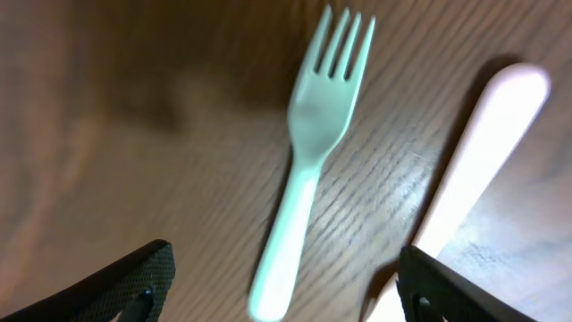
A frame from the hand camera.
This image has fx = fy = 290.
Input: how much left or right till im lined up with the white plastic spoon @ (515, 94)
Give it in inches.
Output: 3.6 inches to the right.
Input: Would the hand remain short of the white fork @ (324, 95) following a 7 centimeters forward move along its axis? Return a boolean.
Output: False
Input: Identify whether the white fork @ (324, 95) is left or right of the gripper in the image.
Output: Right.
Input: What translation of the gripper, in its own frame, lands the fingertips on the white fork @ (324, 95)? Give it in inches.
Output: 0.7 inches to the right / 1.8 inches up / 1.9 inches forward.
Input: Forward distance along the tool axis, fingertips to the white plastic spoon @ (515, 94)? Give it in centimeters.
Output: 4.4 centimeters.
